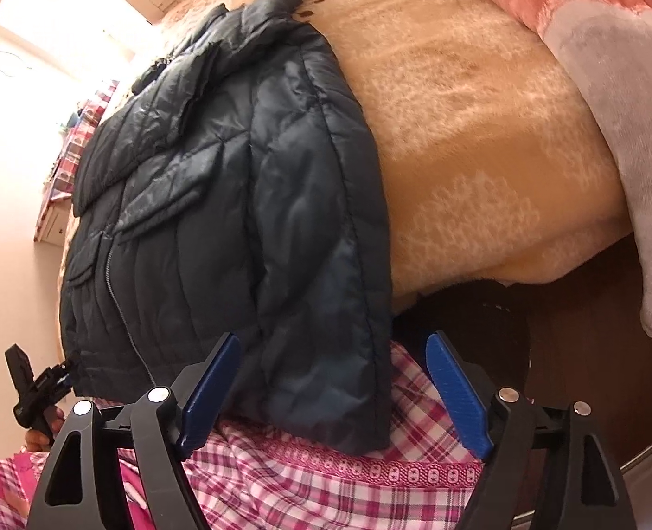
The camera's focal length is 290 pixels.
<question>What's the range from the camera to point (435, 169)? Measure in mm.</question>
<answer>It's about 160 mm away.</answer>
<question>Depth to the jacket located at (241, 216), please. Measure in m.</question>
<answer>About 0.180 m.</answer>
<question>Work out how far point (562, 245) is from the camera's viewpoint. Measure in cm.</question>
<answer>Roughly 14.8 cm from the viewpoint.</answer>
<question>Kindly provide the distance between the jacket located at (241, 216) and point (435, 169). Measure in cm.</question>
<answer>Roughly 12.8 cm.</answer>
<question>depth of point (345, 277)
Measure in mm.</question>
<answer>It's about 148 mm away.</answer>
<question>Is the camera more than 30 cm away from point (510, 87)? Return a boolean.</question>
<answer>false</answer>
